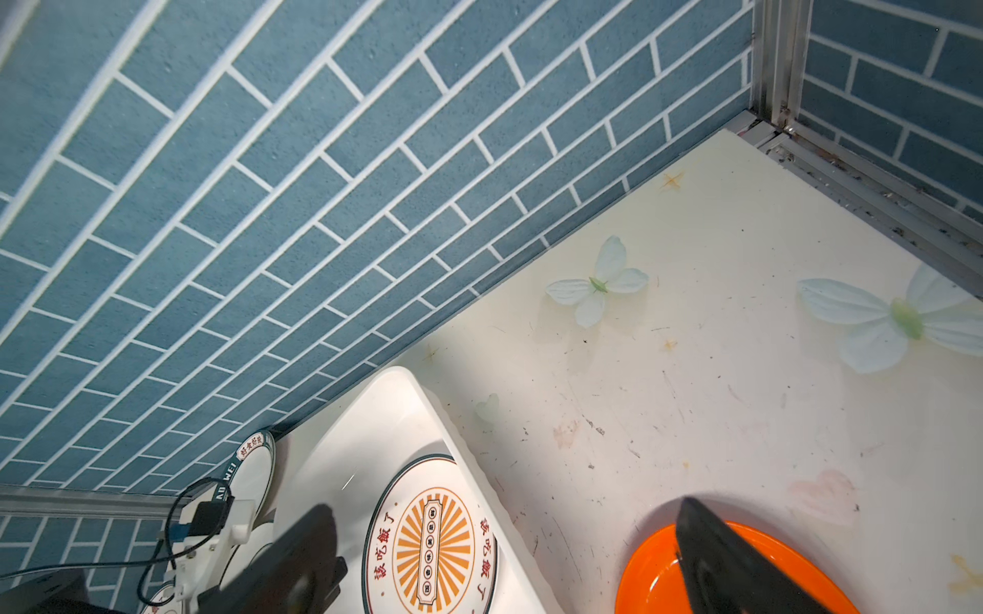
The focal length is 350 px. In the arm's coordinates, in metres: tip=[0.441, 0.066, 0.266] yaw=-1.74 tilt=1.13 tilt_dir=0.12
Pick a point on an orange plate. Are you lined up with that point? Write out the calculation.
Orange plate: at (653, 587)
Going straight down, the gripper lands at: (664, 546)
Error right in the picture ~ -0.012 m
Error up in the picture ~ -0.024 m
Picture right, in the arm's axes = (cos(yaw), sin(yaw)) = (cos(-1.74), sin(-1.74)) = (-0.168, -0.986)
Picture up, in the arm's axes = (-sin(yaw), cos(yaw)) = (0.986, -0.168)
Move = error right * picture right + error up * picture up = -0.012 * (-0.168, -0.986) + (-0.024) * (0.986, -0.168) = (-0.022, 0.016) m
New position = tip + move = (0.441, 0.066) + (-0.022, 0.016) = (0.419, 0.082) m
Distance to move = sqrt((-0.022)**2 + 0.016**2) = 0.027 m
Lined up (within 0.02 m)? 0.027 >= 0.02, so no
